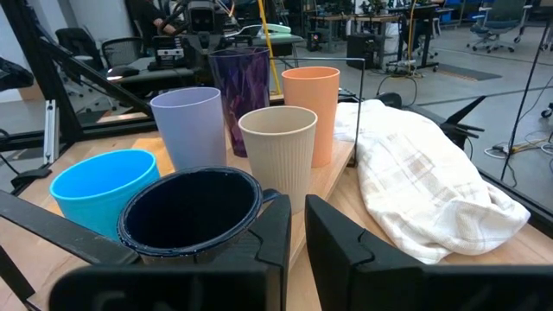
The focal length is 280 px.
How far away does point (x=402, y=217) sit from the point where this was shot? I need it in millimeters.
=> Approximately 326 mm
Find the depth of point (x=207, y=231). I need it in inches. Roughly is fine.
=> Approximately 10 in
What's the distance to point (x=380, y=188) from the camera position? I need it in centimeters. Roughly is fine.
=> Approximately 39 cm
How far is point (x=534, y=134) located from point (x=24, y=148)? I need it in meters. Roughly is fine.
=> Approximately 3.50 m
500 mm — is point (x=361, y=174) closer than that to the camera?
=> Yes
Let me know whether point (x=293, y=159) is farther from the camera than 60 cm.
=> No
